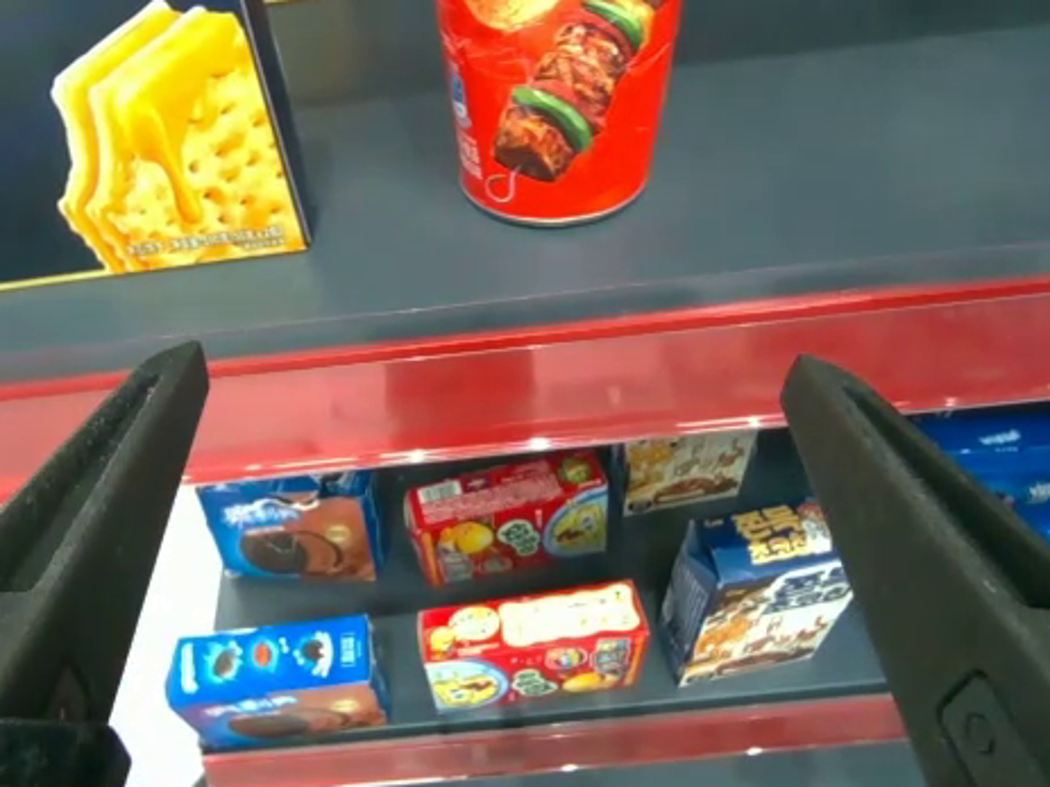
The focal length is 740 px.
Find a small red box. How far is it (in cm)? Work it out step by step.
Location: (513, 518)
Edge pixels: (414, 538), (606, 496)
Apparent span = √((606 - 414)² + (538 - 496)²) = 197 px
Actual span ≈ 14.1 cm
Depth = focal length · actual span / apparent span = 740 · 14.1 / 197 = 53.0 cm
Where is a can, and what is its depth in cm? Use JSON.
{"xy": [559, 64], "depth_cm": 20.4}
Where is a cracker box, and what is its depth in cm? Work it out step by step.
Location: (513, 649)
Edge pixels: (425, 663), (648, 630)
Apparent span = √((648 - 425)² + (663 - 630)²) = 225 px
Actual span ≈ 14.2 cm
Depth = focal length · actual span / apparent span = 740 · 14.2 / 225 = 46.7 cm
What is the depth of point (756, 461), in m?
0.599
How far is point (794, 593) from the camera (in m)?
0.438
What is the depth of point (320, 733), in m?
0.514
